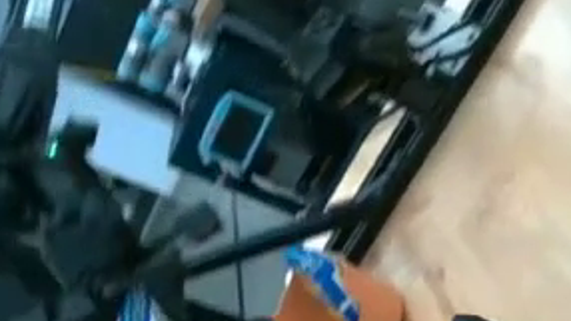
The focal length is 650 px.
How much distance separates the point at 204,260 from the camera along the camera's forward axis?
736 mm

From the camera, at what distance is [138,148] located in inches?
226.26

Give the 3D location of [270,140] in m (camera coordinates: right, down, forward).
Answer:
(-0.065, -0.081, 2.887)

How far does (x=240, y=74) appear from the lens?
2.77 metres

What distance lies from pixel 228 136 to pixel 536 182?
235.2cm

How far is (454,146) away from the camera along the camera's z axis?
0.67 metres

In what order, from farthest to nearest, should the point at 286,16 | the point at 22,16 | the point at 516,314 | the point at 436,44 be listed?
the point at 436,44, the point at 286,16, the point at 22,16, the point at 516,314

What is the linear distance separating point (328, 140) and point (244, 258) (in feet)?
7.73

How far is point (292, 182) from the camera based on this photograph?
3058 millimetres

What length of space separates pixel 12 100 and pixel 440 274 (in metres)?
0.39

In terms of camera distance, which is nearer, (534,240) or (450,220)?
(534,240)

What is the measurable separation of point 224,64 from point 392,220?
2.08 m

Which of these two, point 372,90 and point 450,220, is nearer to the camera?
point 450,220

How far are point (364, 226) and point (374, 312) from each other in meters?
0.16

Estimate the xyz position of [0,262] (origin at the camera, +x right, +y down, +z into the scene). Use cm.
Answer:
(-21.5, 7.8, 48.4)

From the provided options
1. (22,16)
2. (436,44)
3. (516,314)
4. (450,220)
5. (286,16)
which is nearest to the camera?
(516,314)

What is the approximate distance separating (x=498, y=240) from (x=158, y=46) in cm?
243.8

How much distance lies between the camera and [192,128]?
111.59 inches

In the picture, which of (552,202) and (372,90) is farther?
(372,90)

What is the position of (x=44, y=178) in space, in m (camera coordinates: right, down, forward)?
(-0.182, 0.015, 0.492)

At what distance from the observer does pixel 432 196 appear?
667 millimetres

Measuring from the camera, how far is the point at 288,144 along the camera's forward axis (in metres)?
2.94

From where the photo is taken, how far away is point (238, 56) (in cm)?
273.1
